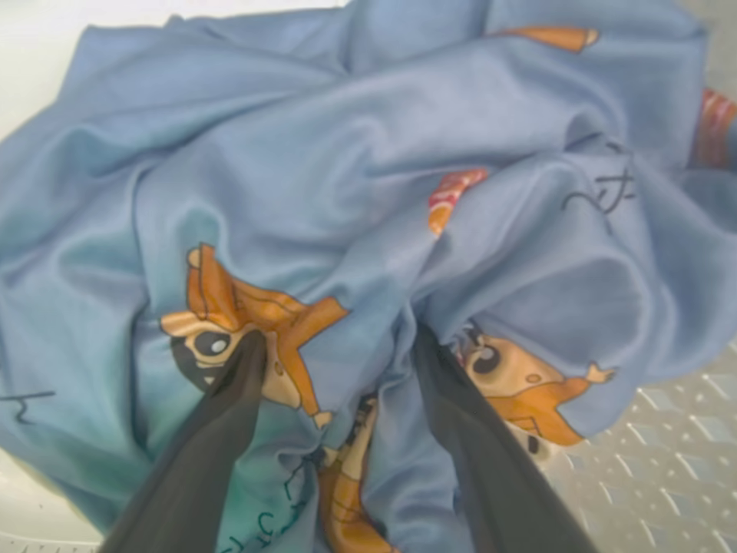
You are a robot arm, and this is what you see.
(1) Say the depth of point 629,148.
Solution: Its depth is about 0.088 m.
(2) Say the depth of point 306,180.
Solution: Its depth is about 0.073 m.
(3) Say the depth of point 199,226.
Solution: Its depth is about 0.071 m.
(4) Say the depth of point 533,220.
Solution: Its depth is about 0.078 m.
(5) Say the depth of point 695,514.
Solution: Its depth is about 0.103 m.
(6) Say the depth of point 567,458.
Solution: Its depth is about 0.136 m.
